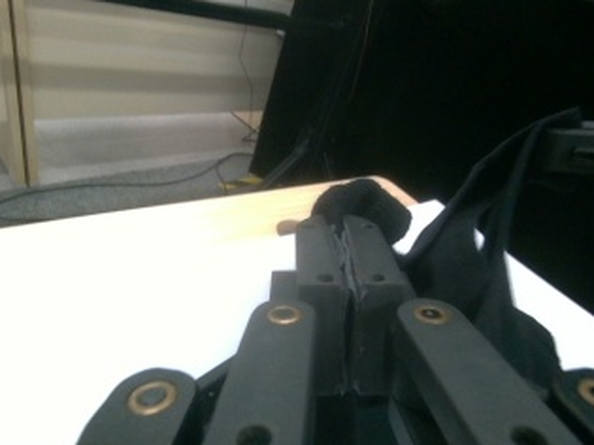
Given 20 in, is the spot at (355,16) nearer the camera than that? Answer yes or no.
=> no
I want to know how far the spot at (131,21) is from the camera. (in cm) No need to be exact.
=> 128 cm
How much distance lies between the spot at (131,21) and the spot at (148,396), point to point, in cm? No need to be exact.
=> 147 cm
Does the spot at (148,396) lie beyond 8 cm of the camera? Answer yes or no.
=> no
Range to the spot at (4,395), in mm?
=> 224 mm
